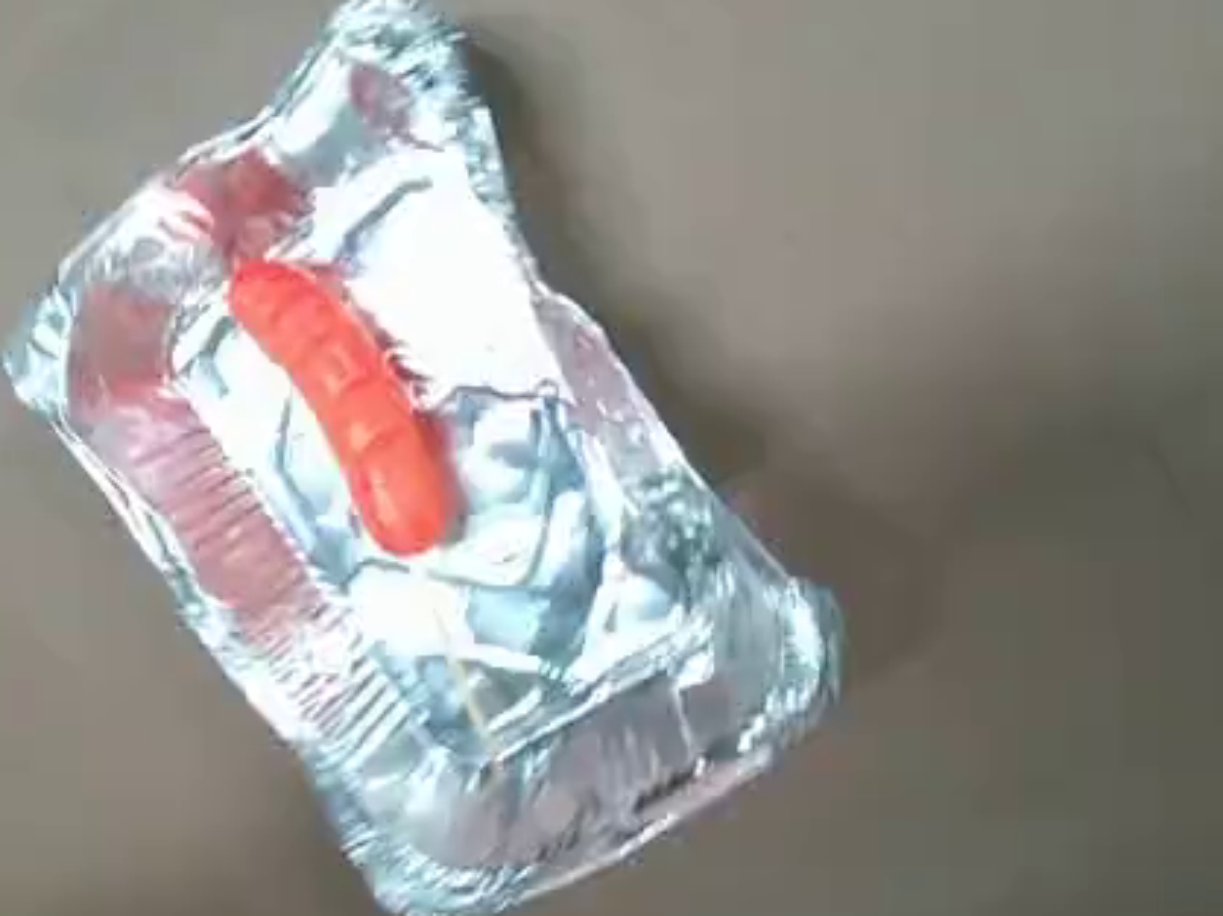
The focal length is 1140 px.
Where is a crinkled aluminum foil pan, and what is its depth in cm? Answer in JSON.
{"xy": [545, 765], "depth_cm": 35.0}
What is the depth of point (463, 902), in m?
0.340
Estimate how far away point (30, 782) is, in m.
0.415
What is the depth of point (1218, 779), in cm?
34.0
